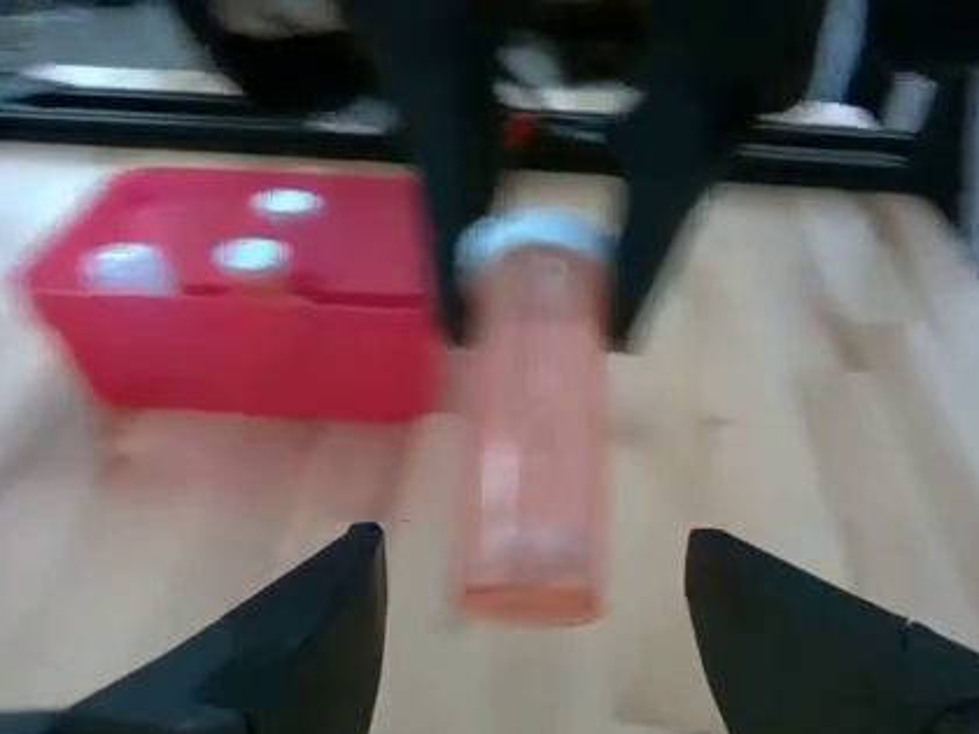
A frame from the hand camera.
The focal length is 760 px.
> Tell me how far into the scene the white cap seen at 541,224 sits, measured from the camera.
11.9 cm
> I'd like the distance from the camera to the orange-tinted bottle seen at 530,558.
10.1 cm
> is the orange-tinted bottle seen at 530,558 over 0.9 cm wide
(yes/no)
yes
